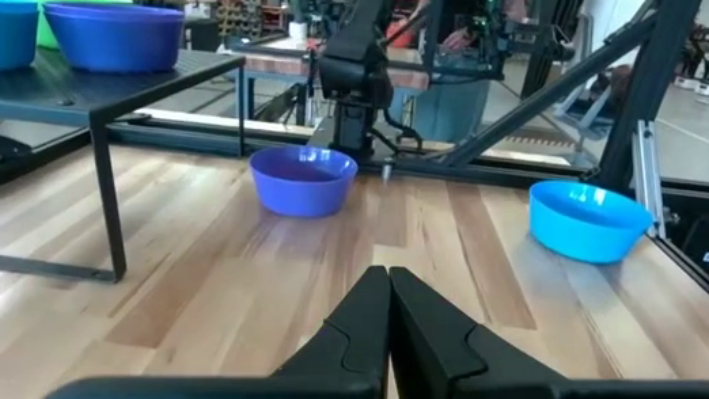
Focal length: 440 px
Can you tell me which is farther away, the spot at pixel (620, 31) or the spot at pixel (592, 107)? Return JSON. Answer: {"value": "spot at pixel (592, 107)"}
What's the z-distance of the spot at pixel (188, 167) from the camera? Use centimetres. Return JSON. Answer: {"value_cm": 56.8}
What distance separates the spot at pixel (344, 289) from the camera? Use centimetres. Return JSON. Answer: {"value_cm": 36.1}
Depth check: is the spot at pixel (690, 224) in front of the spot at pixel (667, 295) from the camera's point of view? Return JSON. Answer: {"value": false}
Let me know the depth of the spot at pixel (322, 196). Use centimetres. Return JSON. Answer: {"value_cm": 46.2}
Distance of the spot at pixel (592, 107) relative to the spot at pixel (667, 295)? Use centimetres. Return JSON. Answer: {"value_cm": 256.5}
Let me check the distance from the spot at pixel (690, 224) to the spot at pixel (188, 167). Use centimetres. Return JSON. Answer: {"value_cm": 66.8}
